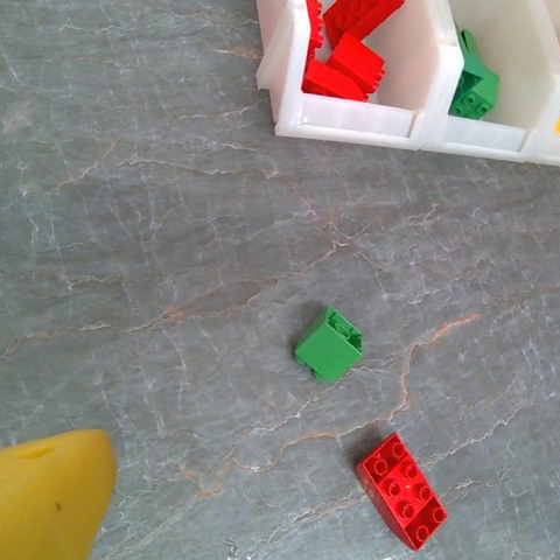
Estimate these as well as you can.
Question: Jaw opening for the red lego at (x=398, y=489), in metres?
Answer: It's about 0.035 m across.

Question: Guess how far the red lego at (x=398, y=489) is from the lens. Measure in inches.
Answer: The camera is 11.0 in from the red lego at (x=398, y=489).

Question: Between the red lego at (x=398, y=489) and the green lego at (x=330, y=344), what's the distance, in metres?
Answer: It comes to 0.098 m.

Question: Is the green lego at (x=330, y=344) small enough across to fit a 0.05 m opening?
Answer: Yes

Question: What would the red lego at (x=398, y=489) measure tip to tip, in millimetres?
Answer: My estimate is 60 mm.

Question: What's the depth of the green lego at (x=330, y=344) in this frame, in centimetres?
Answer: I'd estimate 28.1 cm.

